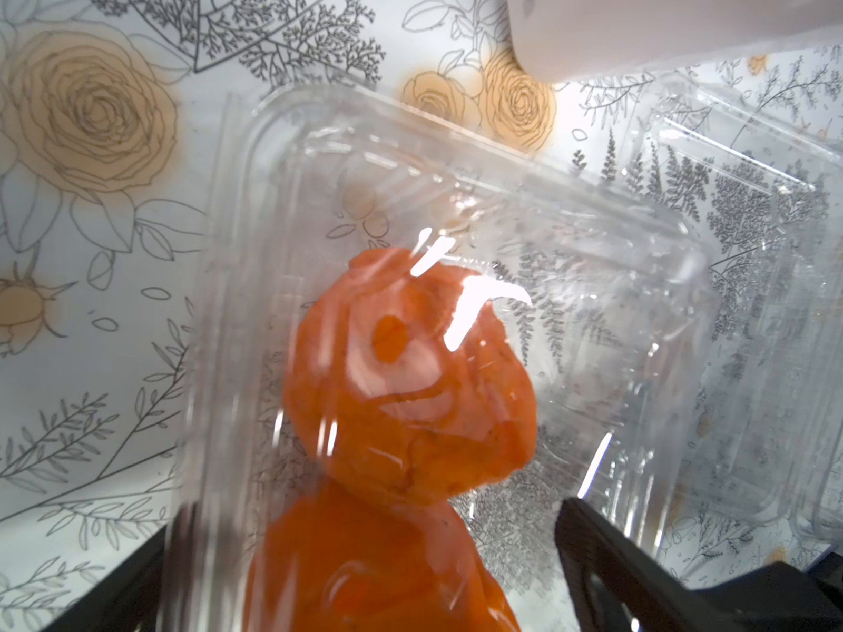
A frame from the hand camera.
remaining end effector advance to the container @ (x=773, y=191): 16.7 cm.
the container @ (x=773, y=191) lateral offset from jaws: 24.6 cm to the right.
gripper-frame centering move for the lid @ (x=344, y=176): 1.2 cm to the left and 7.2 cm up.
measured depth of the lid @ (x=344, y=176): 12.3 cm.
